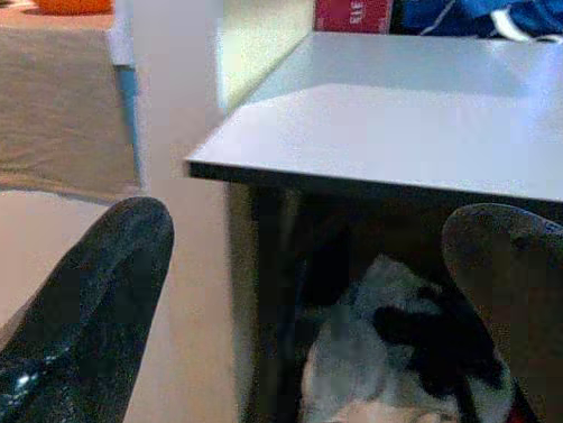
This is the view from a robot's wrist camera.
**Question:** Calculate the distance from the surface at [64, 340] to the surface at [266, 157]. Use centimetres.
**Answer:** 33.1

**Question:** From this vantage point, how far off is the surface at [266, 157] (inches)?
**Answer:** 15.1

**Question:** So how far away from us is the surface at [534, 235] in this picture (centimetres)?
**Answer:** 7.8

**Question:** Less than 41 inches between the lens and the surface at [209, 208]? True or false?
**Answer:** True.

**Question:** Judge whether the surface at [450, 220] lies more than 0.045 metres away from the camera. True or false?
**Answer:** True.

